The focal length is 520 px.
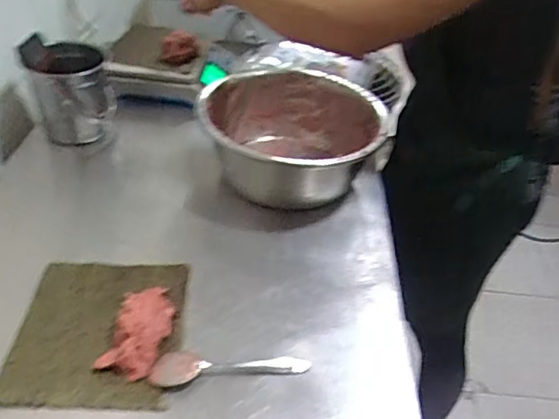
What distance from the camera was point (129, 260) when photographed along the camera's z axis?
72.8 centimetres

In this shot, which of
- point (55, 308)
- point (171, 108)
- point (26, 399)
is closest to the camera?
point (26, 399)

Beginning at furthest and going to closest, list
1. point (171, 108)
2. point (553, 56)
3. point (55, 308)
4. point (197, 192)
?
point (171, 108)
point (197, 192)
point (553, 56)
point (55, 308)

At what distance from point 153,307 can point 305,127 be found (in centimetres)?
45.7

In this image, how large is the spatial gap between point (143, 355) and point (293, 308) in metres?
0.188

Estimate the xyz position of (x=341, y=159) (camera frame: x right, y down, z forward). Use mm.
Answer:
(82, -66, 687)

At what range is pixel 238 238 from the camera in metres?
0.721

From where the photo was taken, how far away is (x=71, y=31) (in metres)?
1.034

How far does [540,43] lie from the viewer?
675 millimetres

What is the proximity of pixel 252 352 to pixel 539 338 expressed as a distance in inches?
43.81

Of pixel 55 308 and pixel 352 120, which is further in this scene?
pixel 352 120

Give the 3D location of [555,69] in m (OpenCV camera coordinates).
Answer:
(0.388, -0.197, 0.729)

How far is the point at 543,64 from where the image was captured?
2.327 feet

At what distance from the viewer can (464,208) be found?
3.016 ft

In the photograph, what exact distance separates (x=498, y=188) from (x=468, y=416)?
906 mm

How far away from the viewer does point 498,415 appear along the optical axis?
1480mm

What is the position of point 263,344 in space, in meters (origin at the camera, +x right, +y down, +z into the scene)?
(-0.018, 0.154, 0.593)

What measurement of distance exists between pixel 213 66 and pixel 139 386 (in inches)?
28.32

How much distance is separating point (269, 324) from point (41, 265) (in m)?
0.318

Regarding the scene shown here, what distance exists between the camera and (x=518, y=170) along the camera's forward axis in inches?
32.68

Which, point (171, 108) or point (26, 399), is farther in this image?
point (171, 108)

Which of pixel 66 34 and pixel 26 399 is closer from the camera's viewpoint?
pixel 26 399

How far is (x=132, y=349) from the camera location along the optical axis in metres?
0.559
